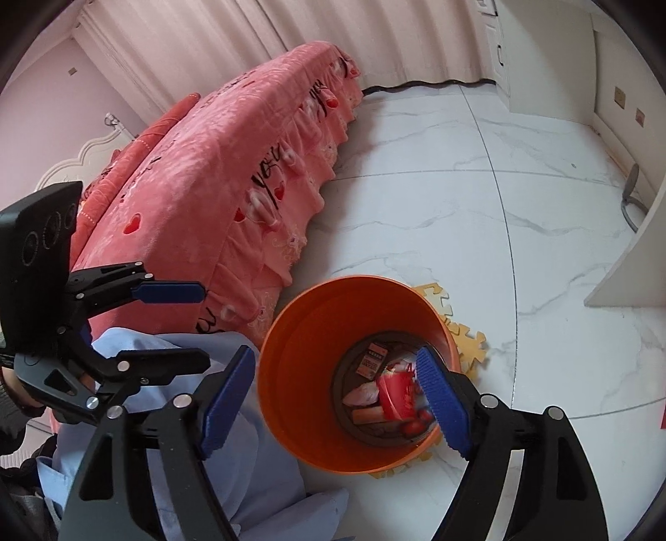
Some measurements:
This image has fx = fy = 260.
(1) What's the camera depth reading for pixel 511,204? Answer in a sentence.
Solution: The camera is 25.2 inches from pixel 511,204.
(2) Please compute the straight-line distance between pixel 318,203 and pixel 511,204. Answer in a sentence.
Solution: I get 24.9 inches.
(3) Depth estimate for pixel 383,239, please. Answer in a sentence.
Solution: Its depth is about 30.0 inches.
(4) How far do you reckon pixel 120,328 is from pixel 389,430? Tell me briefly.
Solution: Close to 19.0 inches.
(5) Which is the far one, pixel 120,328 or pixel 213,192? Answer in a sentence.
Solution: That's pixel 213,192.
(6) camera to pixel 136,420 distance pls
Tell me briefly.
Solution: About 2.6 inches.
